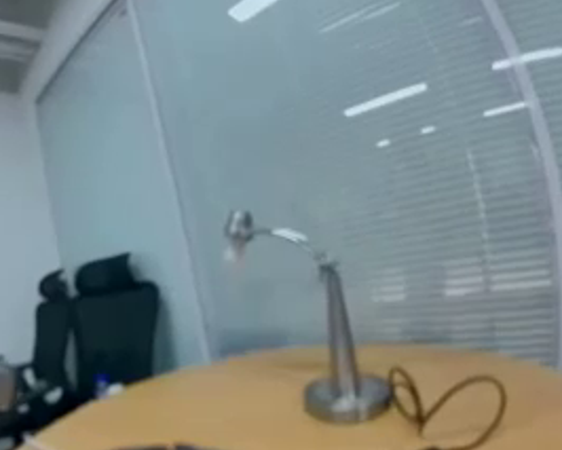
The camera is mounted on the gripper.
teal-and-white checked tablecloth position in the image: no teal-and-white checked tablecloth in this image
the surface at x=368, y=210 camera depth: 89.1 centimeters
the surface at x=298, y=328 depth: 98.2 centimeters
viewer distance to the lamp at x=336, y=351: 51.5 centimeters
